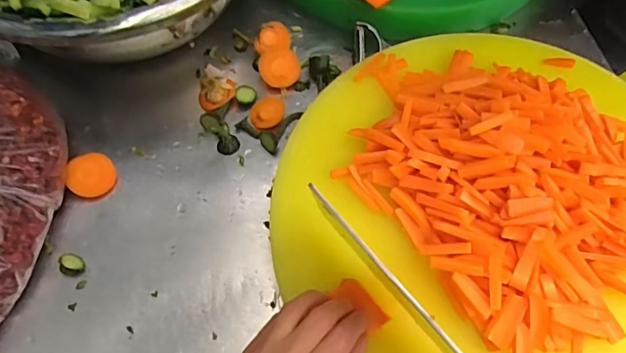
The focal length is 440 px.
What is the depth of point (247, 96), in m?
0.454
